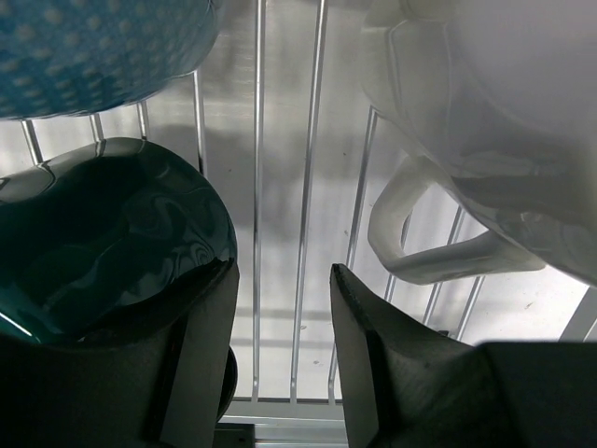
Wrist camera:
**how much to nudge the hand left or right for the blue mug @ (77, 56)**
Left by 35 mm

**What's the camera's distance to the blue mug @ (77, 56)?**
68 mm

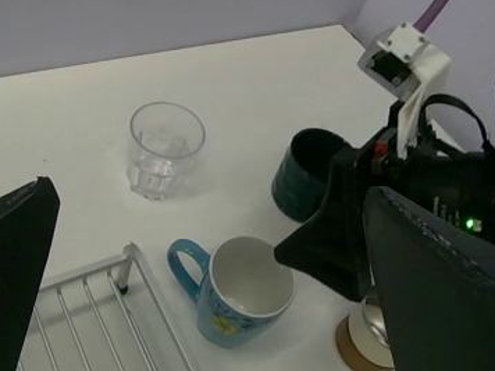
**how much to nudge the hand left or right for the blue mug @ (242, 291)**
Right by 16 mm

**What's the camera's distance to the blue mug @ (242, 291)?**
518 mm

